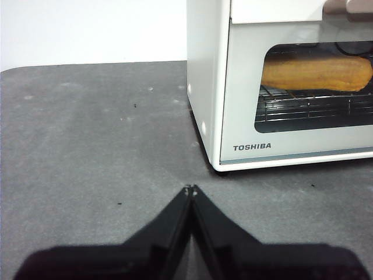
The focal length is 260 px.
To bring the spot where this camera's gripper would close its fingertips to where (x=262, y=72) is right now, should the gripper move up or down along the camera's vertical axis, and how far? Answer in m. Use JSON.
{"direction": "up", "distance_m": 0.089}

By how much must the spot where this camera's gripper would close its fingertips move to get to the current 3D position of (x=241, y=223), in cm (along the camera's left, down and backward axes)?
(-4.8, 5.1, -13.4)

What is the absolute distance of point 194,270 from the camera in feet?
0.711

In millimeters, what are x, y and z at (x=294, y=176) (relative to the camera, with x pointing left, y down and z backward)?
(-122, 43, -314)

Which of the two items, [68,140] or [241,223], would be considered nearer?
[241,223]

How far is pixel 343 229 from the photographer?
0.250 m

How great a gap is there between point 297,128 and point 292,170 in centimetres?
7.3

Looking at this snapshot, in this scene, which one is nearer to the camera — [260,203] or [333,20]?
[333,20]

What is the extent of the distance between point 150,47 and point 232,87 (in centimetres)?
51.3

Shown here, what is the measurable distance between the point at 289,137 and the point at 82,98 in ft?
1.295

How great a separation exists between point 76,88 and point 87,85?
2.4cm

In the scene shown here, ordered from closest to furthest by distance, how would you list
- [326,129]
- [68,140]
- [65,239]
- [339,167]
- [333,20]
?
[333,20], [65,239], [326,129], [339,167], [68,140]

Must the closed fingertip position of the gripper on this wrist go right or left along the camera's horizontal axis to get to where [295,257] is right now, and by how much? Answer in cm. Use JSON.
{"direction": "right", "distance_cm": 2.0}

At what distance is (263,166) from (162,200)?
0.115 m

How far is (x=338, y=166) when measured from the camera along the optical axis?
1.079 feet

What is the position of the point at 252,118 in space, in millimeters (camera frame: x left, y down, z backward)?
(-59, -21, -254)

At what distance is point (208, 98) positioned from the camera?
273 millimetres

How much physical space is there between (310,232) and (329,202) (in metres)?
0.051

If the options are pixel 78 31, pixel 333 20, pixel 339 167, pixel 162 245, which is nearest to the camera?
pixel 162 245

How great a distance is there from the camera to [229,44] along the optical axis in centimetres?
21.3

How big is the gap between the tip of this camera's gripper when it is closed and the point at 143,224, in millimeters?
151

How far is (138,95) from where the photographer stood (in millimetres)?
519

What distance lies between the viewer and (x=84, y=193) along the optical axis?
29.4 centimetres

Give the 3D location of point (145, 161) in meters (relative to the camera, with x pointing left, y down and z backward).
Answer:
(0.059, 0.027, -0.341)

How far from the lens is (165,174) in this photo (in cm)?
32.0

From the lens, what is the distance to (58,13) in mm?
621

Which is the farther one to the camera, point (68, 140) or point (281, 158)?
point (68, 140)
